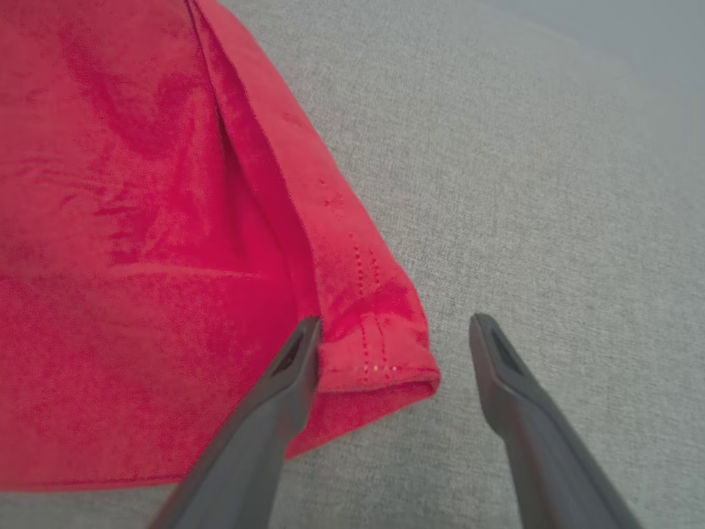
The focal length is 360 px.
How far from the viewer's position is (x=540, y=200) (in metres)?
0.152

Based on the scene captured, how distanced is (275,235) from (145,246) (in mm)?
37

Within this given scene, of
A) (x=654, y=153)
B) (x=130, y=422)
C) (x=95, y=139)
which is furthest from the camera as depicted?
(x=654, y=153)

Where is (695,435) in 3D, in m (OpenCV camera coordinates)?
(0.122, 0.061, 0.115)

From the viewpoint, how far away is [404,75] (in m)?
0.178

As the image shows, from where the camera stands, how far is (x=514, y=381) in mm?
74

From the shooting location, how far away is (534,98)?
191mm

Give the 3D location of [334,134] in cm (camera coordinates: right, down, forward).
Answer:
(-0.7, -5.3, 15.0)

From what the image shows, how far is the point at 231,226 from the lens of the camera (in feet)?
0.396

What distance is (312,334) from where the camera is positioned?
94mm

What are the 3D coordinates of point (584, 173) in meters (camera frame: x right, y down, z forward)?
(0.112, -0.044, 0.166)

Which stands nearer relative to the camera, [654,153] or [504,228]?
[504,228]

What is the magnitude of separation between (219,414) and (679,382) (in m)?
0.159

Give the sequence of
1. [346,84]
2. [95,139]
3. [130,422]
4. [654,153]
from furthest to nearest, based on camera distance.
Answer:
[654,153], [346,84], [95,139], [130,422]

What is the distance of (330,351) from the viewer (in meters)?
0.096

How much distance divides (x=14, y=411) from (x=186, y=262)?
0.055 m

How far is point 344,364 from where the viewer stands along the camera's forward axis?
95 mm

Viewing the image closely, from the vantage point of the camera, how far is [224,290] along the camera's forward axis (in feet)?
0.367

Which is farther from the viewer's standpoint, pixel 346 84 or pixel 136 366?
pixel 346 84

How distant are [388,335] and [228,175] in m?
0.076

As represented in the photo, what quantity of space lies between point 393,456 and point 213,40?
151 millimetres

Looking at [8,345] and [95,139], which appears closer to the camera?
[8,345]

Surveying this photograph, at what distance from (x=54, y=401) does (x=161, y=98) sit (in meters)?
0.096
